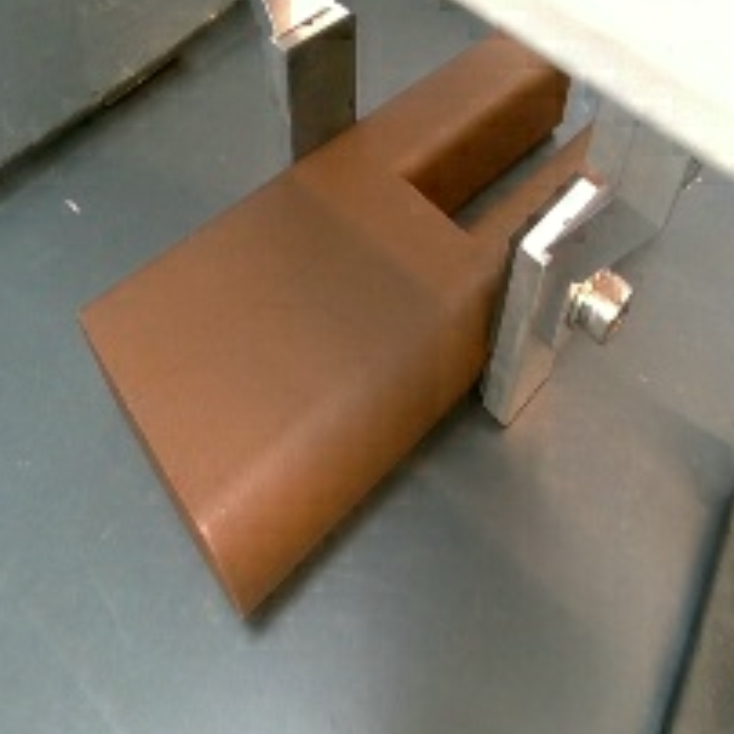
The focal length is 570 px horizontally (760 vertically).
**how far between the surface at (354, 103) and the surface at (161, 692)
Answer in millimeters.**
130 mm.

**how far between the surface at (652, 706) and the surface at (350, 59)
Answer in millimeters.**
141 mm.

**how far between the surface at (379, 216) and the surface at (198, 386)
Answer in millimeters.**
59 mm.

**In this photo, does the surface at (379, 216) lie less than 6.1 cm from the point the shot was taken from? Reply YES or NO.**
NO.

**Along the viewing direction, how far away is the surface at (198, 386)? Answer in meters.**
0.124 m.

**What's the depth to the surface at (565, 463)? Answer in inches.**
5.0 in.

